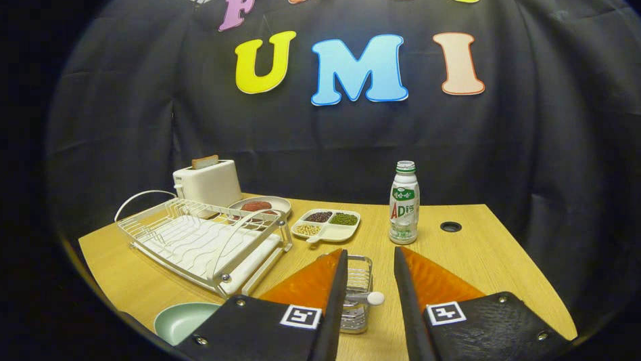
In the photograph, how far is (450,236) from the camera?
0.429 m

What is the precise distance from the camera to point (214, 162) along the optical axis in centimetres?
68.5

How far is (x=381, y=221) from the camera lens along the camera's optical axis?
22.00 inches

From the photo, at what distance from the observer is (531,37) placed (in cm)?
34.6

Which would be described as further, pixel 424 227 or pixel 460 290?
pixel 424 227

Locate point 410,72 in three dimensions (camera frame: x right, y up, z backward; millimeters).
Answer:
(288, 425, -625)

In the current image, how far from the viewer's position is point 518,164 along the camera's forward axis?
1.829 ft

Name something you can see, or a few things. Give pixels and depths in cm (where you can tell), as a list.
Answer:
- white-handled spoon (365, 299)
- pale green round plate (184, 321)
- white wire dish rack (203, 239)
- white plastic bottle (404, 202): 40.3 cm

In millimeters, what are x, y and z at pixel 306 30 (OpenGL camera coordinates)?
(-99, 675, -694)

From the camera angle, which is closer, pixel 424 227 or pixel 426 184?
pixel 424 227

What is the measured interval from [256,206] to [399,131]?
54.2 centimetres

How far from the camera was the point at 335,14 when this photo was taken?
64.2 cm

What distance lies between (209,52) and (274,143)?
0.697 m

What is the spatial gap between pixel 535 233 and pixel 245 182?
46.66 inches

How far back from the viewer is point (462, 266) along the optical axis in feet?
1.029

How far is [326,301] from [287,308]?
0.021 m

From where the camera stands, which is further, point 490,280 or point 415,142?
point 415,142

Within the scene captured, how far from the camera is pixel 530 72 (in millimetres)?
423
